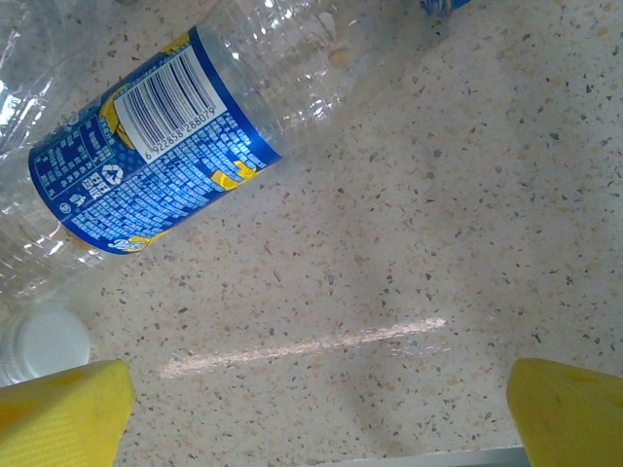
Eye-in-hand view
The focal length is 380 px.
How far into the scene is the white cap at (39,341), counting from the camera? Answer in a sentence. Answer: From the viewpoint of this photo, the white cap at (39,341) is 21.1 centimeters away.
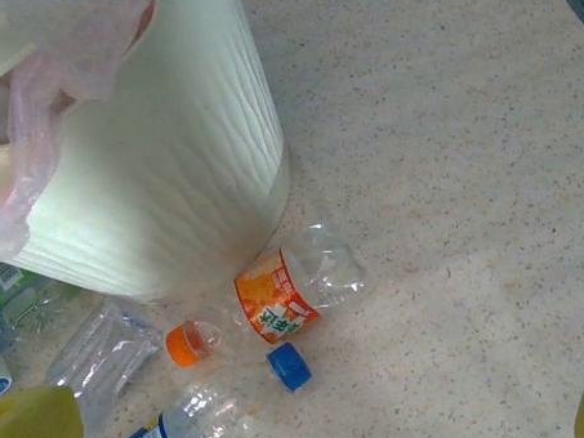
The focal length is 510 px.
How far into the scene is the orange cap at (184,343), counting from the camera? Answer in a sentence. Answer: From the viewpoint of this photo, the orange cap at (184,343) is 37.4 centimeters away.
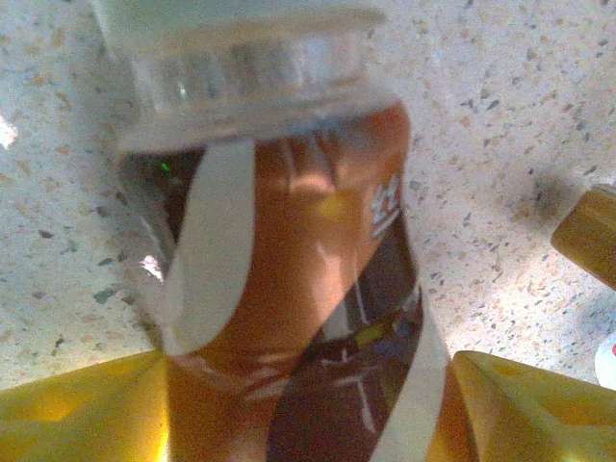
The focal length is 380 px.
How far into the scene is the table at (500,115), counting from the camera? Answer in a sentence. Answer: From the viewpoint of this photo, the table at (500,115) is 8.6 centimeters away.
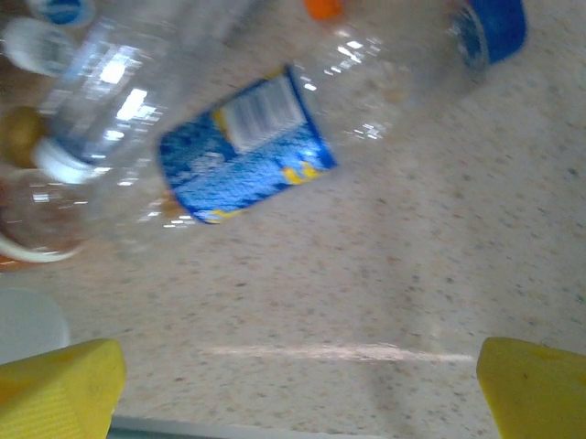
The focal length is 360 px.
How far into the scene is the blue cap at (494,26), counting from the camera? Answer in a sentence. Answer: From the viewpoint of this photo, the blue cap at (494,26) is 14.8 centimeters away.
